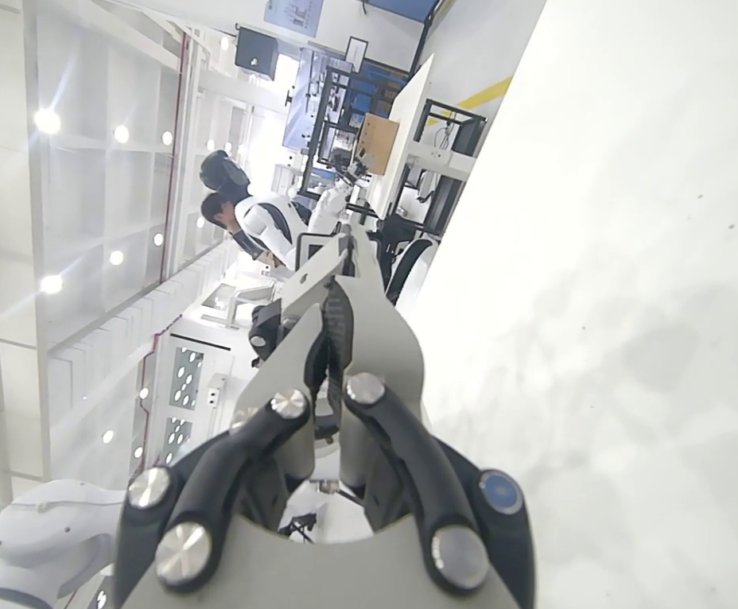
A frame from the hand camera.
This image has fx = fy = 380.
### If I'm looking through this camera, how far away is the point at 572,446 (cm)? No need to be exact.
About 24cm.

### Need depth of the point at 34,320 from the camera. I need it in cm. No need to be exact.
About 295cm.

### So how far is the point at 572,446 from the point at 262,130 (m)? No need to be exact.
About 5.95m.

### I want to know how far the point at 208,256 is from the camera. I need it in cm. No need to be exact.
About 567cm.

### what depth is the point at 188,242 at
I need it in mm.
About 5689mm.

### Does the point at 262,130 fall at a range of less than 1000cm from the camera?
Yes.

